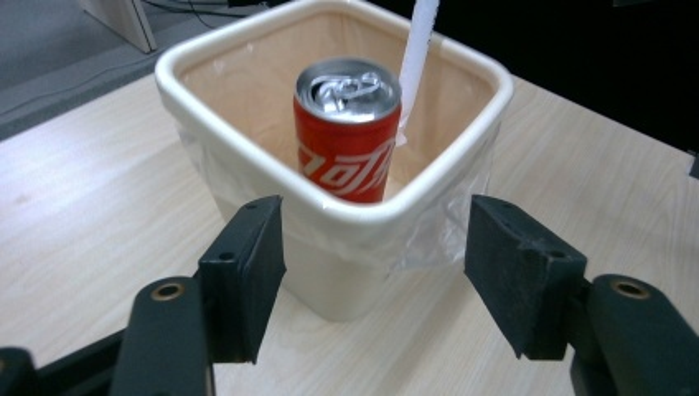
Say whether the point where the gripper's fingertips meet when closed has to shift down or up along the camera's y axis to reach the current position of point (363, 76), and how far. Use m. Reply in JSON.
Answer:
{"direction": "up", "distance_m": 0.071}

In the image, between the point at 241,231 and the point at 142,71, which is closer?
the point at 241,231

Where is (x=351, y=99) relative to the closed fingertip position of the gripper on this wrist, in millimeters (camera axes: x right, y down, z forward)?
(-8, -56, 64)

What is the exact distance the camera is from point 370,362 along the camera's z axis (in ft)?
0.817

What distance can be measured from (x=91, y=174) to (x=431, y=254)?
0.315 m

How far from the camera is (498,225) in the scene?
0.086 meters

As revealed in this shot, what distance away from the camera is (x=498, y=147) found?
39.3 centimetres

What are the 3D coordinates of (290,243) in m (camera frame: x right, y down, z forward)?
(-0.032, 0.025, 0.197)

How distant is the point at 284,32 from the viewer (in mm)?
245

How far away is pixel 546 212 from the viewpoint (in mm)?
345

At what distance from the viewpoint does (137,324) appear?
5.7cm

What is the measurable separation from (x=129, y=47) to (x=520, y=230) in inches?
76.78

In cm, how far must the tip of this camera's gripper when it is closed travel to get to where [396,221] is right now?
3.4

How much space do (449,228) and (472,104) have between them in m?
0.087

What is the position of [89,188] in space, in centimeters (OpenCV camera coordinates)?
(-23.2, -0.8, 31.6)

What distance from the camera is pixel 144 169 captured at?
0.335m

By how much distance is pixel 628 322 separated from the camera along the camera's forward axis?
5.6 centimetres

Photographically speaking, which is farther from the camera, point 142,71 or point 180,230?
point 142,71

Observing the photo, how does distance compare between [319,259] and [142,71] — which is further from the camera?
[142,71]

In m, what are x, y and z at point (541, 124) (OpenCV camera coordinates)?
(0.228, -0.088, 0.423)

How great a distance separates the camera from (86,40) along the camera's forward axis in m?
1.604

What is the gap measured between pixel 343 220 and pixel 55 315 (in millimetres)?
243

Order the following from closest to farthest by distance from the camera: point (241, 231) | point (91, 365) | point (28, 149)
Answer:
1. point (91, 365)
2. point (241, 231)
3. point (28, 149)

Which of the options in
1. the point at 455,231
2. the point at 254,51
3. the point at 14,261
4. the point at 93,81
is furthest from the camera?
the point at 93,81

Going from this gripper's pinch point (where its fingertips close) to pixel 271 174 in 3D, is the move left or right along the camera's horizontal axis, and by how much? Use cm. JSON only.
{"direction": "left", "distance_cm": 4.2}

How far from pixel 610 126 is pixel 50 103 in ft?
5.678

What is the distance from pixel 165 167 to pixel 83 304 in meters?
0.135
